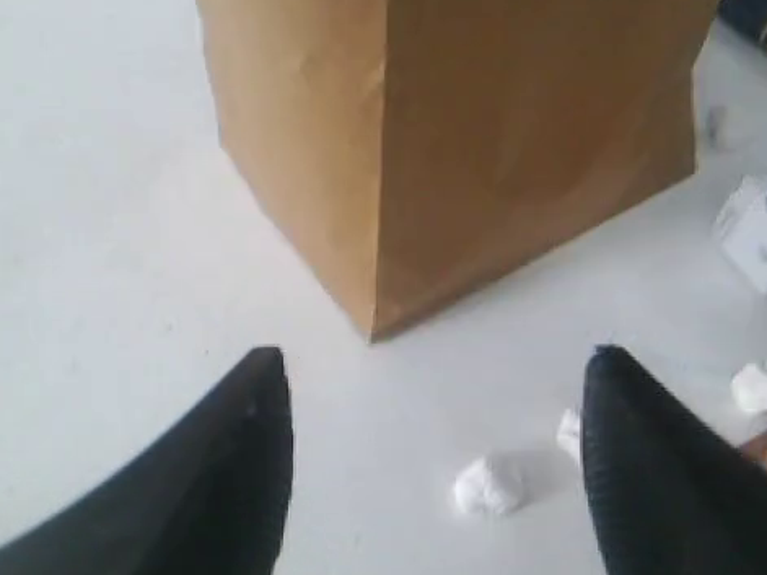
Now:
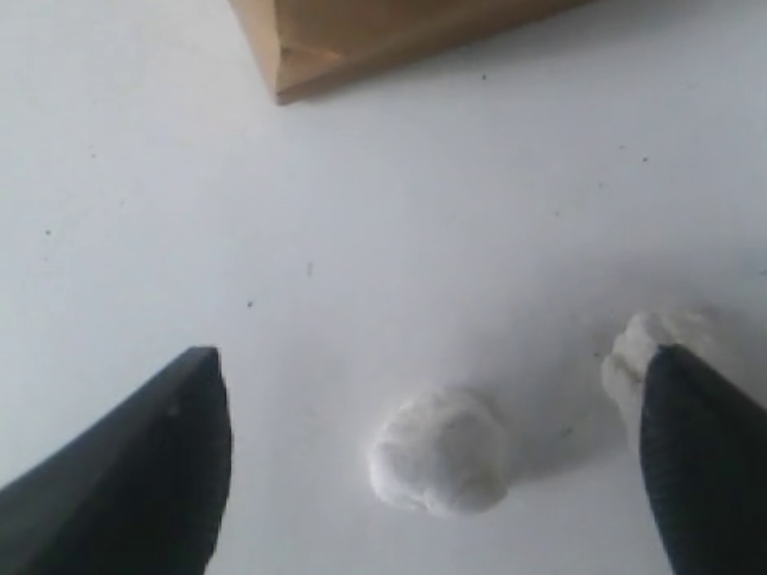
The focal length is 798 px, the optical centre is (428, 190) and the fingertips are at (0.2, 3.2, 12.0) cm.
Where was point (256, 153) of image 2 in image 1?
[363, 370]
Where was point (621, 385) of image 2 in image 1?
[568, 441]
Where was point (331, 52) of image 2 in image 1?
[396, 307]
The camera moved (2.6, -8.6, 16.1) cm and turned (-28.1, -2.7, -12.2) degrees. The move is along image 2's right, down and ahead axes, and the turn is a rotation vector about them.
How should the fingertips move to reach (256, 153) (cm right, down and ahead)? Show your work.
Match in image 1: (363, 370)
Lens distortion: small
Without the rotation = (363, 370) rotated by (28.1, 2.7, 12.2) degrees = (406, -41)
Disparity in y = -41 - 153 = -194 px
Pixels from centre = -41 - 190 = -231 px
Depth = (focal length * move down - pixels from centre * move ahead) / disparity = (798 * (-8.6) - (-231) * 16.1) / (-194) = (-6862.8 - (-3719.1)) / (-194) = -3143.7 / (-194) = 16.2 cm
Right of the camera = (x - centre x) * depth / focal length = (256 - 428) * 16.2 / 798 = -3.5 cm
Down from the camera = (y - centre y) * depth / focal length = (153 - 190) * 16.2 / 798 = -0.8 cm
Offset = (right, down, depth) - fingertips = (-3.5, -0.8, 16.2) - (0.2, 3.2, 12.0) = (-3.7, -4.0, 4.2) cm
Between the fingers? no
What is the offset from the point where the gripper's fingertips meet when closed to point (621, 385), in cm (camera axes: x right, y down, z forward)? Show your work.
Match in image 1: (568, 441)
Lens distortion: small
Without the rotation = (568, 441) rotated by (28.1, 2.7, 12.2) degrees = (588, 71)
Disparity in y = 71 - 385 = -314 px
Pixels from centre = 71 - 190 = -119 px
Depth = (focal length * move down - pixels from centre * move ahead) / disparity = (798 * (-8.6) - (-119) * 16.1) / (-314) = (-6862.8 - (-1915.9)) / (-314) = -4946.9 / (-314) = 15.8 cm
Right of the camera = (x - centre x) * depth / focal length = (621 - 428) * 15.8 / 798 = 3.8 cm
Down from the camera = (y - centre y) * depth / focal length = (385 - 190) * 15.8 / 798 = 3.9 cm
Offset = (right, down, depth) - fingertips = (3.8, 3.9, 15.8) - (0.2, 3.2, 12.0) = (3.6, 0.7, 3.8) cm
Between the fingers? no
